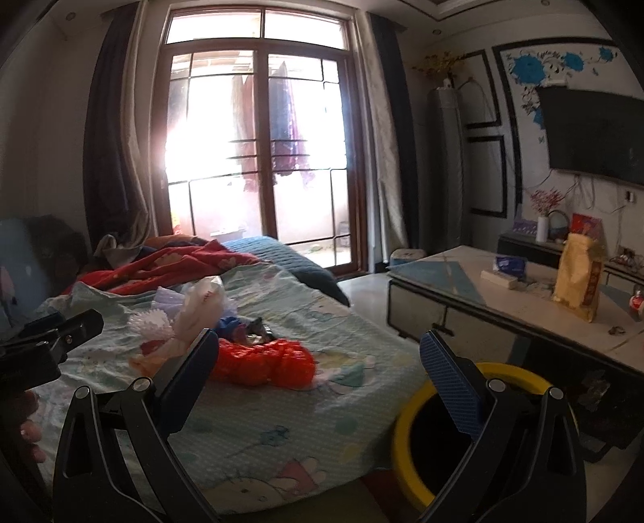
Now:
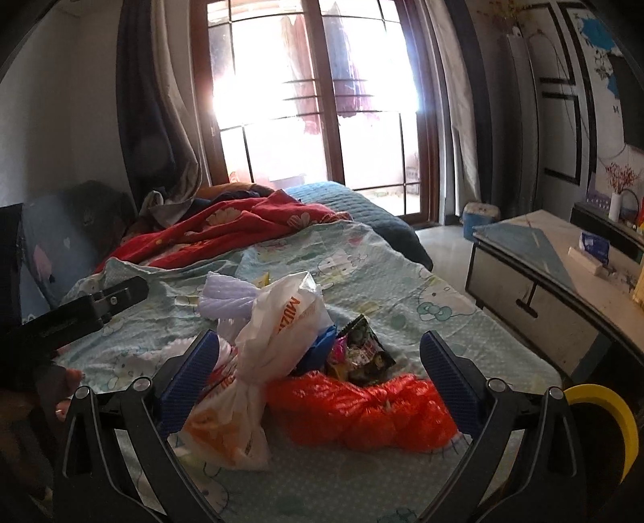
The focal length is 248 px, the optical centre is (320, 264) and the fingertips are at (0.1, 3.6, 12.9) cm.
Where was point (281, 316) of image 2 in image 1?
[201, 298]
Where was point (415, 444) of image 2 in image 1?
[282, 378]
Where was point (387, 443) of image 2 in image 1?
[263, 376]
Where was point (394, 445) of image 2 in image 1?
[271, 383]
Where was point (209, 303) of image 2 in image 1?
[158, 304]
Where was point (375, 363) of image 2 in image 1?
[265, 340]
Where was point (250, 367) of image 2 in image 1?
[181, 329]
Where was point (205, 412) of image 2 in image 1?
[150, 357]
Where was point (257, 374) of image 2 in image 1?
[185, 334]
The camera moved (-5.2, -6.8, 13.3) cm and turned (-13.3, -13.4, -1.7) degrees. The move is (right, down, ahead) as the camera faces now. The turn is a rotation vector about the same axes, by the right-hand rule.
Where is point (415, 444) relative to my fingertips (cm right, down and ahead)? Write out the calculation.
In image 1: (282, 378)
Lens distortion: too large to triangulate
Estimated depth ~ 13.7 cm
Right of the camera ~ 7.1 cm
Down from the camera ~ 13.4 cm
From the fingertips = (right, down, depth) - fingertips = (7.1, 13.4, 13.7) - (0.1, 3.6, 12.9) = (7.0, 9.8, 0.8) cm
Is that point where the fingertips would close? no
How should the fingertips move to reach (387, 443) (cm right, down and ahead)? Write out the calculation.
In image 1: (263, 376)
Lens distortion: too large to triangulate
Estimated depth ~ 14.2 cm
Right of the camera ~ 4.9 cm
Down from the camera ~ 13.2 cm
From the fingertips = (right, down, depth) - fingertips = (4.9, 13.2, 14.2) - (0.1, 3.6, 12.9) = (4.8, 9.6, 1.3) cm
Is that point where the fingertips would close? no
